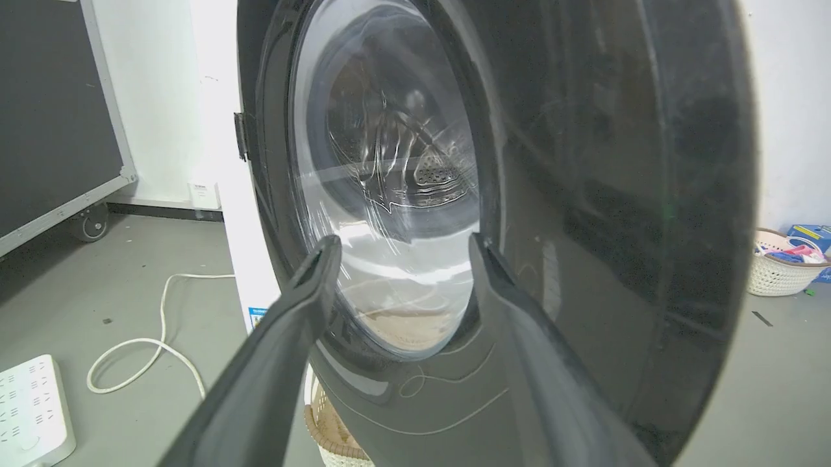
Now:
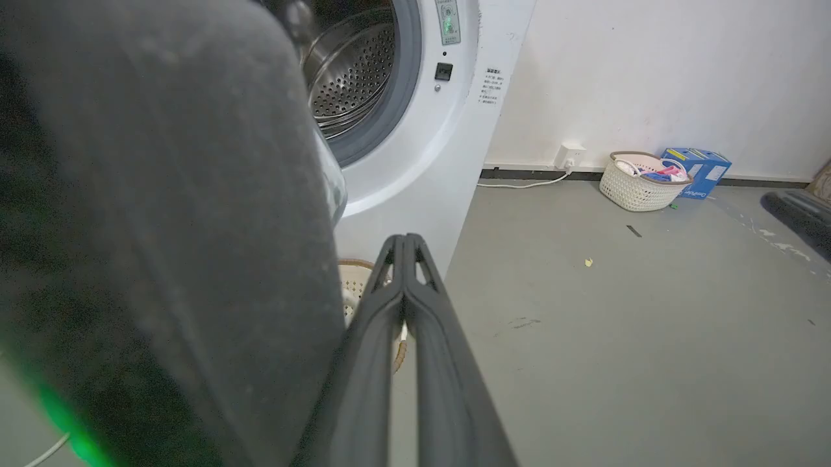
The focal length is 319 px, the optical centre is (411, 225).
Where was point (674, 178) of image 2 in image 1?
[807, 259]
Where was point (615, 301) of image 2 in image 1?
[748, 401]
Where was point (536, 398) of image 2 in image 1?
out of view
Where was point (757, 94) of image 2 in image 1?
out of view
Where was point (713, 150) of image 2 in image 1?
out of view
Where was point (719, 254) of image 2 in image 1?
out of view
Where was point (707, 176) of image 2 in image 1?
out of view
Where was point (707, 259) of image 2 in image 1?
out of view
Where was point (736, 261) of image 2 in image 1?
out of view
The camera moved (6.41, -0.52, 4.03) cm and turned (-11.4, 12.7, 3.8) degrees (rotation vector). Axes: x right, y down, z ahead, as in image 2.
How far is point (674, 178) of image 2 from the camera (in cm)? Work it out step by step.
Same point in image 1: (807, 259)
Lens distortion: too large to triangulate
Depth by eye ≈ 114.4 cm
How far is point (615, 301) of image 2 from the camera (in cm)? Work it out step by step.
Same point in image 1: (748, 401)
Lens distortion: too large to triangulate
Depth by eye ≈ 82.0 cm
